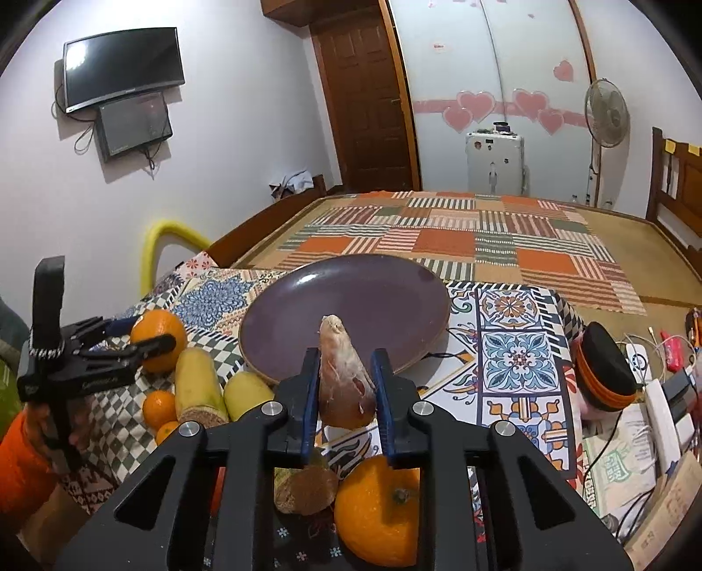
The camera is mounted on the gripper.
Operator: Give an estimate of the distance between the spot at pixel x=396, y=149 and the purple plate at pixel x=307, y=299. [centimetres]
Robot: 257.4 cm
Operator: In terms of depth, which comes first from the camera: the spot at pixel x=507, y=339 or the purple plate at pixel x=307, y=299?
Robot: The spot at pixel x=507, y=339
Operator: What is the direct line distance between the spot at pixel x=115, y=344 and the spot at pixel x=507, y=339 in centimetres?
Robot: 54.0 cm
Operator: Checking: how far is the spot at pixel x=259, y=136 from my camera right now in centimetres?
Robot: 171.4 cm
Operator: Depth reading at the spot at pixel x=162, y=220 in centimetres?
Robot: 114.9 cm
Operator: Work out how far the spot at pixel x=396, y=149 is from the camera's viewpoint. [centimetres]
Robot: 237.4 cm
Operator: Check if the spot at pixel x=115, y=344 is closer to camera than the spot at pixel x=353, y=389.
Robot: No
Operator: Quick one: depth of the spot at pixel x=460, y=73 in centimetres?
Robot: 131.1 cm
